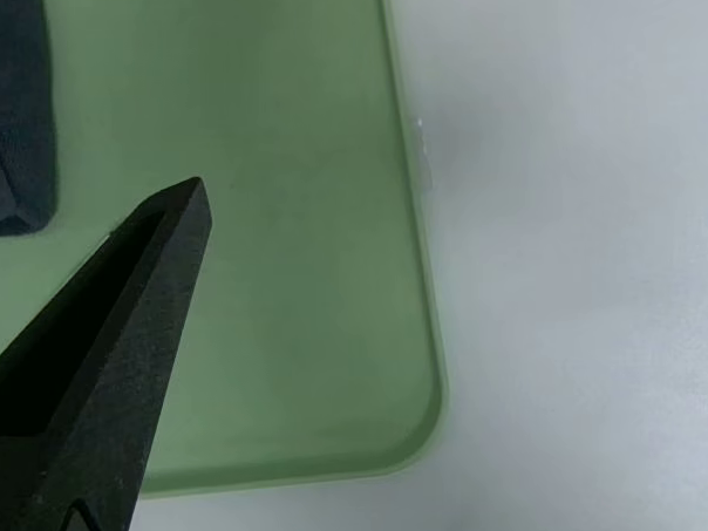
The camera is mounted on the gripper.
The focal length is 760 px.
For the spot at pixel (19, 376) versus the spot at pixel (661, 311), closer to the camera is the spot at pixel (19, 376).
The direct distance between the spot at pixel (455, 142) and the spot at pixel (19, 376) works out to twenty-five centimetres.
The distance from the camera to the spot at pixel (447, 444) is thirty-two centimetres.
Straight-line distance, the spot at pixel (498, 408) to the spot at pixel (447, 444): three centimetres.
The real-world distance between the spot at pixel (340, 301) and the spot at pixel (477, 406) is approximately seven centimetres.
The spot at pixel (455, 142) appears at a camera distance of thirty-one centimetres.
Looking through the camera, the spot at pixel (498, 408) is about thirty-one centimetres away.
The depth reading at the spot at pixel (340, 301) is thirty-two centimetres.
